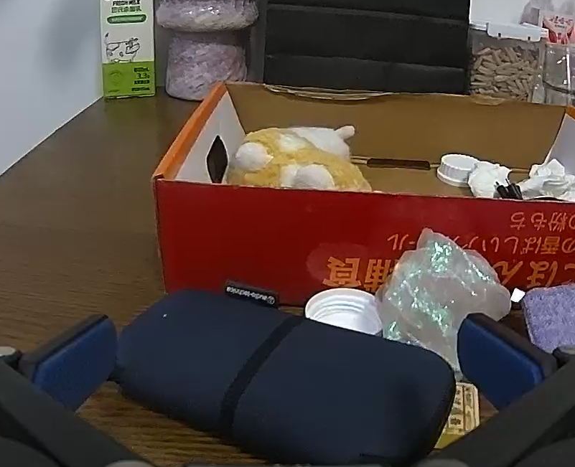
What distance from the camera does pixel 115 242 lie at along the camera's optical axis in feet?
1.173

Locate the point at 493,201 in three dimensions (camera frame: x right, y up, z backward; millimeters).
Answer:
(105, 15, -258)

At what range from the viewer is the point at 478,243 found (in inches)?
10.68

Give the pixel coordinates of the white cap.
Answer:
(341, 310)

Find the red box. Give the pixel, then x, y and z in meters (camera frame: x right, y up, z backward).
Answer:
[245,240], at (-0.022, -0.004, -0.276)

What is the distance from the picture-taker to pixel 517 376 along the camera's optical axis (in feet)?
0.375

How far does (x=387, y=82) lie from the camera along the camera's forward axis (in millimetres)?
661

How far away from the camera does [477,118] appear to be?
471 mm

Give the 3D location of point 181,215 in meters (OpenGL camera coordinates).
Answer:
(-0.054, 0.009, -0.271)

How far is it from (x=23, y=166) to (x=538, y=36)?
640 mm

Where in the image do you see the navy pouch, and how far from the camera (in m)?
(286, 376), 0.202 m

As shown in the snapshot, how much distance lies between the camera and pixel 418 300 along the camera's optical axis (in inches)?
9.11

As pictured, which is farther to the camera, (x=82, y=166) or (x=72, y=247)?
(x=82, y=166)

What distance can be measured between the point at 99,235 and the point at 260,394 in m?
0.216

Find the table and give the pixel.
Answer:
[20, 258]

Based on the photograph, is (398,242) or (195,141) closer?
(398,242)

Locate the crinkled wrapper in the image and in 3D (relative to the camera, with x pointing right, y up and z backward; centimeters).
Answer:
(440, 287), at (6.8, -2.5, -23.1)

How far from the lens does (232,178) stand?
37.5cm

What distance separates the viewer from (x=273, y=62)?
65.9cm

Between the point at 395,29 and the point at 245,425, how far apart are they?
22.38 inches

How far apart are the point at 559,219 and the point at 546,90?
0.481m

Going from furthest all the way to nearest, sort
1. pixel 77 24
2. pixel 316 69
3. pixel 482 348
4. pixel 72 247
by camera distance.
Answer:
pixel 77 24 > pixel 316 69 > pixel 72 247 > pixel 482 348
